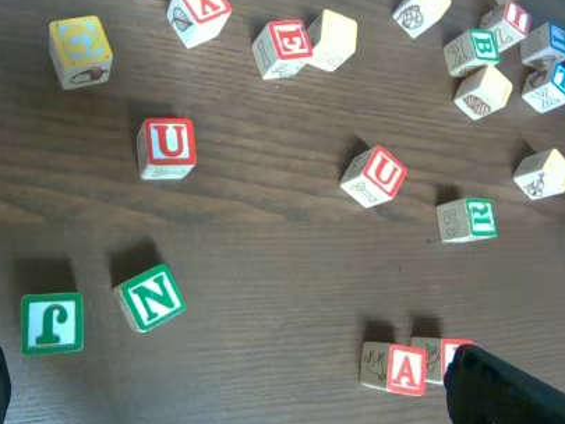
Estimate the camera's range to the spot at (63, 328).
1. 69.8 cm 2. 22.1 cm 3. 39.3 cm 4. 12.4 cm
2
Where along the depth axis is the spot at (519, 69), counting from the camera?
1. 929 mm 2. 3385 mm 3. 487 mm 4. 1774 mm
3
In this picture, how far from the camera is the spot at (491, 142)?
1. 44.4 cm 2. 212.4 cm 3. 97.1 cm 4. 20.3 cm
1
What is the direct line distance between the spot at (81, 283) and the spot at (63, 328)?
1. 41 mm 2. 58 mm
1
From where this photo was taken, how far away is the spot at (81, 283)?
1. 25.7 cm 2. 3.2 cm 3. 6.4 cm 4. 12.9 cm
1
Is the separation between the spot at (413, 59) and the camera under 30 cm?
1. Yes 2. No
2
